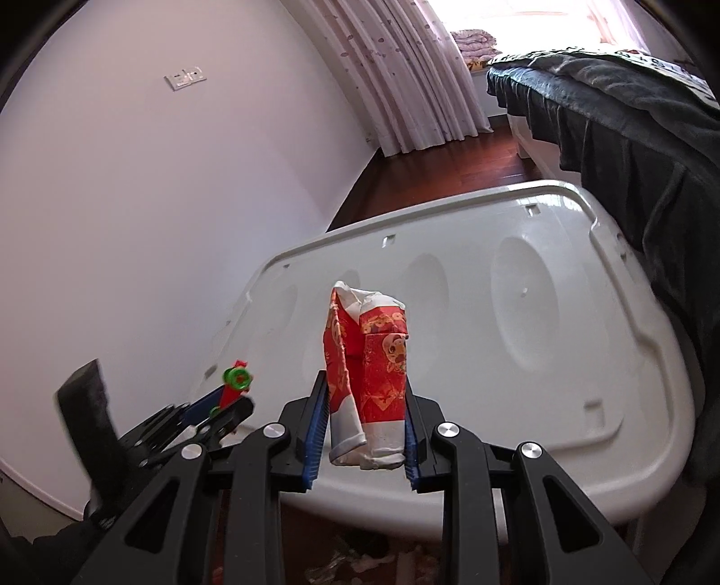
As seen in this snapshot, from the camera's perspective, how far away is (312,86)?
1.175 metres

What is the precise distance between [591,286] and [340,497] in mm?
305

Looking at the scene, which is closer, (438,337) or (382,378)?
(382,378)

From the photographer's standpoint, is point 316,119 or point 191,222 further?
point 316,119

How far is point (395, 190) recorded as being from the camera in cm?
144.9

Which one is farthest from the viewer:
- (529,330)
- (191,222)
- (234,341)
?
(191,222)

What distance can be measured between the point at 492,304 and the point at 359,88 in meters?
1.937

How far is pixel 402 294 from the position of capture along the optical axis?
1.081 feet

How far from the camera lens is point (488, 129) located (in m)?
1.464

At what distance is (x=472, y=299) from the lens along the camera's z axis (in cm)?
27.4

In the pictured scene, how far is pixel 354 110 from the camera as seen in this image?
1.599 meters

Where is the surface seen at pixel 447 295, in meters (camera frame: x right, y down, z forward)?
(0.095, -0.019, 0.294)

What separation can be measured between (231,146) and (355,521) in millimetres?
1043

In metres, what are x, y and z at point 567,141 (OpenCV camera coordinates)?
(0.376, -0.315, 0.325)

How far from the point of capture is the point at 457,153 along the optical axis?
1466mm

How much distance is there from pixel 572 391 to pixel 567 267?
140 millimetres

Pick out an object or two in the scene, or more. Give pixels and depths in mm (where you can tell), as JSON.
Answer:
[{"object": "socket plate", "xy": [186, 75]}, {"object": "lid", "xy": [518, 315], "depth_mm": 234}, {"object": "white wall", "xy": [135, 203], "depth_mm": 485}, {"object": "brown wooden floor", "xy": [432, 176], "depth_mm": 1381}]

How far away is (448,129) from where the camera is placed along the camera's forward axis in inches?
60.63
